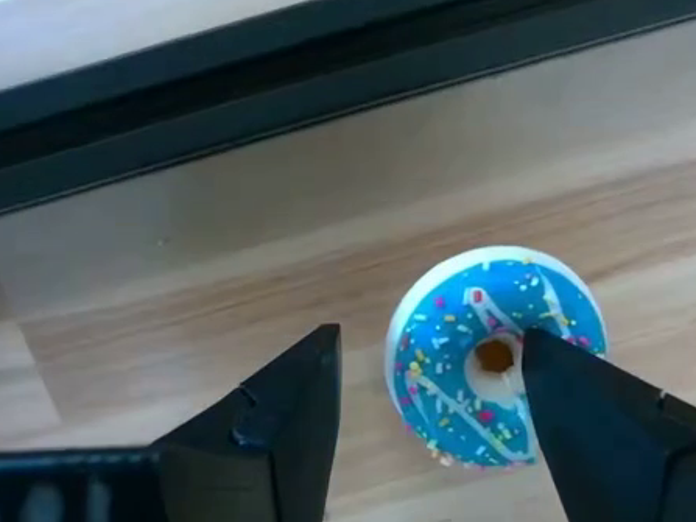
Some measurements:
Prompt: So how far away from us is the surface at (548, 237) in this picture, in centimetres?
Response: 13.8 cm, roughly.

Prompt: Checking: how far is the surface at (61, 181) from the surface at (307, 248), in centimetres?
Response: roughly 6.8 cm

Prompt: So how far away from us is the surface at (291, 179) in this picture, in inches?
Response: 5.6 in, roughly.

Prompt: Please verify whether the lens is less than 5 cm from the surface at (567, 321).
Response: No.

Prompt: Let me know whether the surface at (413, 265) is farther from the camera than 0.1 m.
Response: Yes.

